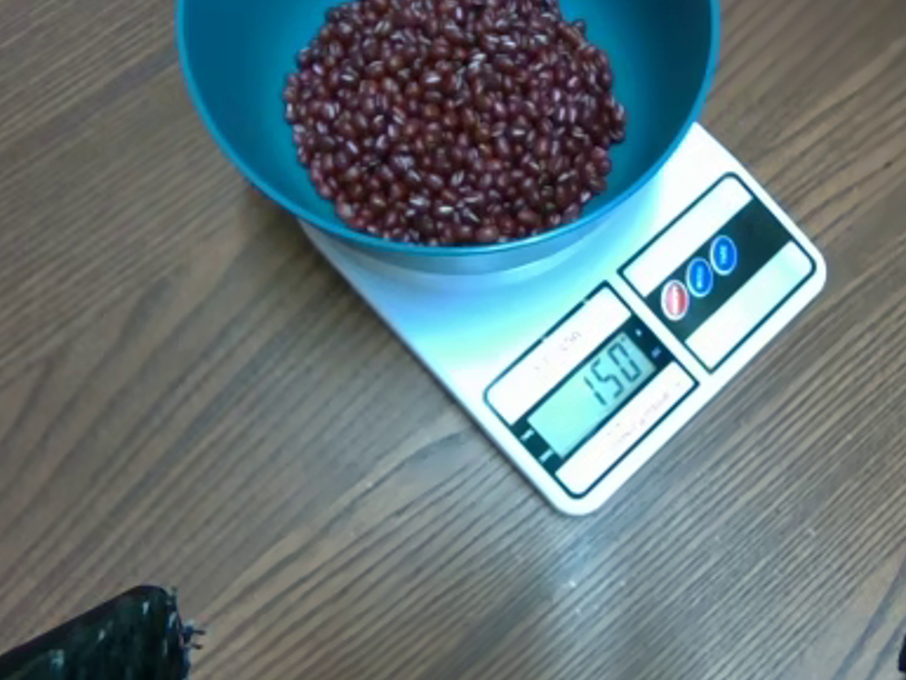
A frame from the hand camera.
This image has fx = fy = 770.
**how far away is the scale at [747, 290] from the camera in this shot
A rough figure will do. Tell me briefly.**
Roughly 31 centimetres.

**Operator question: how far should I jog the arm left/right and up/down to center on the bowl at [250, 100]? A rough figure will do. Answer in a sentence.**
I'd say 11 centimetres left and 4 centimetres up.

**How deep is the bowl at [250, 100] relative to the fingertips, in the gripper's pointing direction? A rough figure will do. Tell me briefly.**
20 centimetres.

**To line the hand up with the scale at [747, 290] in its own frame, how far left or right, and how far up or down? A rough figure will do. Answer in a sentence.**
Move the gripper 8 centimetres right and 4 centimetres down.

